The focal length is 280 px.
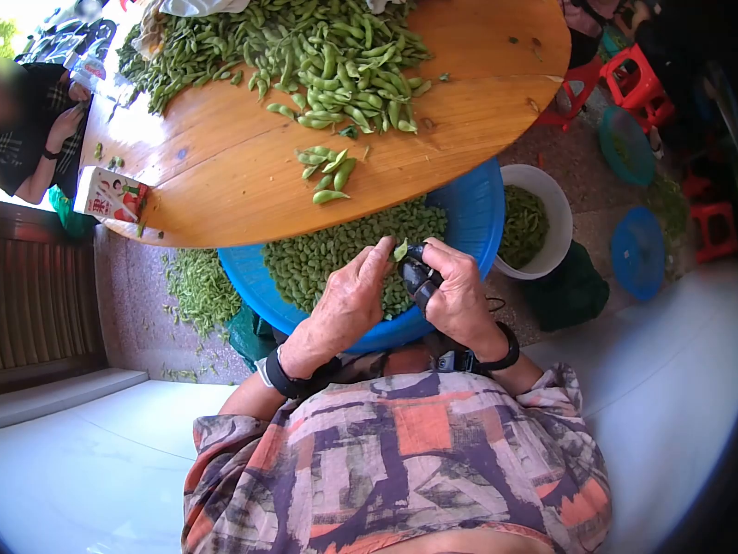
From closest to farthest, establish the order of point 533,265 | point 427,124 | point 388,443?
point 388,443 < point 427,124 < point 533,265

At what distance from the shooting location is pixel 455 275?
0.26 meters

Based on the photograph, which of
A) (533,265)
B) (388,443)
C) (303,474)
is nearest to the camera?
(303,474)

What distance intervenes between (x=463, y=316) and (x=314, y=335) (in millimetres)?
156

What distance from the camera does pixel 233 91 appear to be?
0.979 feet

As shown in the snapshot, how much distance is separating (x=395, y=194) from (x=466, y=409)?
0.23 metres

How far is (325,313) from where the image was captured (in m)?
0.29

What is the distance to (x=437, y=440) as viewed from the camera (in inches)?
9.21

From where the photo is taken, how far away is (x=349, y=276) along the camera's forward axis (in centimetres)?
27.9

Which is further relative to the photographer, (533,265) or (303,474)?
(533,265)

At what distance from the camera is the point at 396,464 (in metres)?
0.21

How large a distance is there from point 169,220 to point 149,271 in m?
1.18

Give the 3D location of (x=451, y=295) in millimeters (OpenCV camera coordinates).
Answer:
(81, 18, 268)

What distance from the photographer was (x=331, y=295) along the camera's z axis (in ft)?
0.93

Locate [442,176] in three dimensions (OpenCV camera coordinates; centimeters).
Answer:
(8.2, -10.8, 28.8)

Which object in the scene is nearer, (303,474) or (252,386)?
(303,474)

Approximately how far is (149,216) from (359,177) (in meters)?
0.31

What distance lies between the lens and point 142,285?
112.6cm

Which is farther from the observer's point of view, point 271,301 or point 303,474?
point 271,301

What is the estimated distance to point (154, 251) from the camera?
1.11 meters

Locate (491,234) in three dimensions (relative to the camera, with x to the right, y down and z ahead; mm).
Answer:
(163, -54, 346)

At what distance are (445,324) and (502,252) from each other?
0.71m

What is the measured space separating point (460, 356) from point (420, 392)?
3.22 inches
